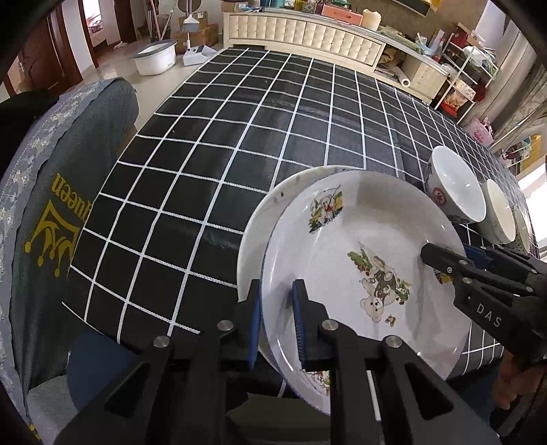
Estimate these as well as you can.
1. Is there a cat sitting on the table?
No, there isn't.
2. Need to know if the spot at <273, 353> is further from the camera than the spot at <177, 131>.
no
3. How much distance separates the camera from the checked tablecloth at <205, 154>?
about 21.3 centimeters
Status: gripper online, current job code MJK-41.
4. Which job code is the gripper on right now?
The current job code is MJK-41.
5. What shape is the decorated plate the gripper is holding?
Oval
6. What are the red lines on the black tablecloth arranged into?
The lines on the tablecloth are white, not red, and they form a grid.
